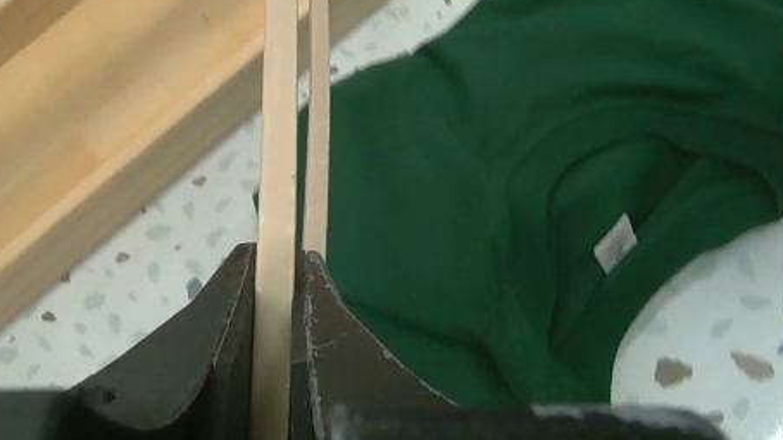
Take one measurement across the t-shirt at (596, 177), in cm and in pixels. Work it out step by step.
Actual size ≈ 19.7 cm
Endpoints: (444, 34), (687, 262)
Size in pixels = sqrt((687 - 444)^2 + (262 - 34)^2) = 333 px
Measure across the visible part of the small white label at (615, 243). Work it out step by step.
Actual size ≈ 2.6 cm
Endpoints: (598, 261), (632, 226)
Size in pixels = sqrt((632 - 598)^2 + (261 - 226)^2) = 49 px
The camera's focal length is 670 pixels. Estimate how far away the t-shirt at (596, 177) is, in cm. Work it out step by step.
Distance = focal length * actual size / size in pixels = 670 * 19.7 / 333 = 39.6 cm
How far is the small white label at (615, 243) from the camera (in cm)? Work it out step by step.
Distance = focal length * actual size / size in pixels = 670 * 2.6 / 49 = 35.6 cm
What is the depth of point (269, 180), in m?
0.122
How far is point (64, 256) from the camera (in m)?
0.482
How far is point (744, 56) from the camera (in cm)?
38.7
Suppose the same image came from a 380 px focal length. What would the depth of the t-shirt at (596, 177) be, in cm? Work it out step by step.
Distance = focal length * actual size / size in pixels = 380 * 19.7 / 333 = 22.5 cm
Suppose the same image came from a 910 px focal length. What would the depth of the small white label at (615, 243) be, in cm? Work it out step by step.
Distance = focal length * actual size / size in pixels = 910 * 2.6 / 49 = 48.3 cm
